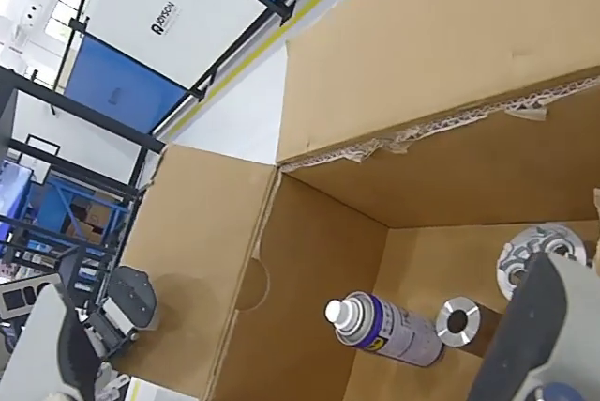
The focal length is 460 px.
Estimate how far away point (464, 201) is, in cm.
36.9
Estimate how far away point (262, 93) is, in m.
2.708
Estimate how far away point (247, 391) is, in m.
0.407
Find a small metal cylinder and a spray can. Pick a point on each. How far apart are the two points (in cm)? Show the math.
Small metal cylinder: pixel (465, 326), depth ≈ 34.1 cm
Spray can: pixel (366, 322), depth ≈ 34.2 cm
Difference across the image ≈ 7.4 cm
Depth difference = 34.2 - 34.1 = 0.1 cm
Total distance = √(difference across the image² + depth difference²) = √(7.4² + 0.1²) = 7.4 cm
